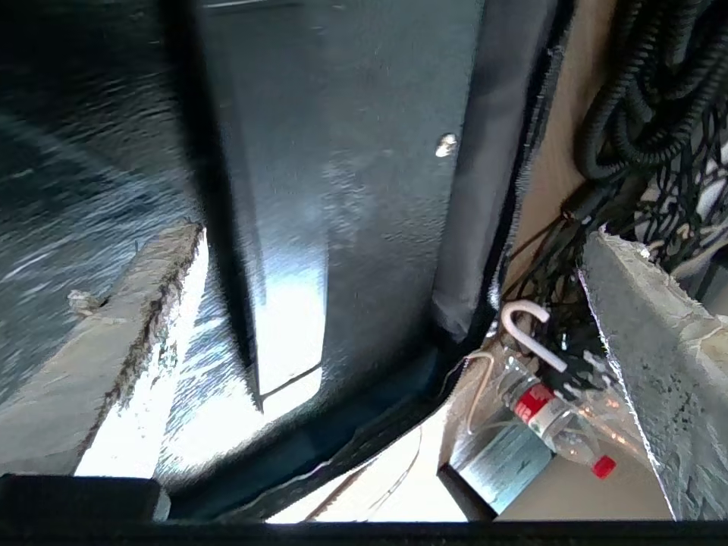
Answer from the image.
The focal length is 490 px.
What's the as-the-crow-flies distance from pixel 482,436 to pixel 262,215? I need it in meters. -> Roughly 0.785 m
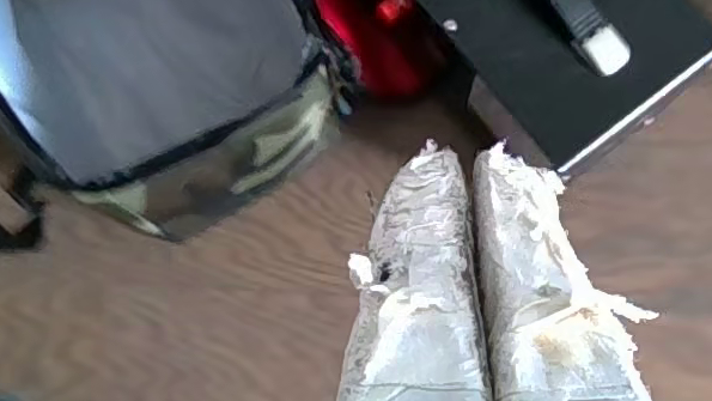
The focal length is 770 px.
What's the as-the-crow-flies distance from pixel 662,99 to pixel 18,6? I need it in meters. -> Roughly 0.583 m
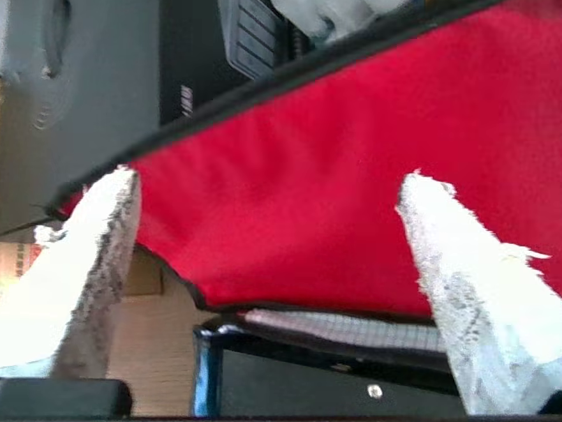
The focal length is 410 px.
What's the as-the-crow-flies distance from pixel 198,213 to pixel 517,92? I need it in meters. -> Roughly 0.182 m
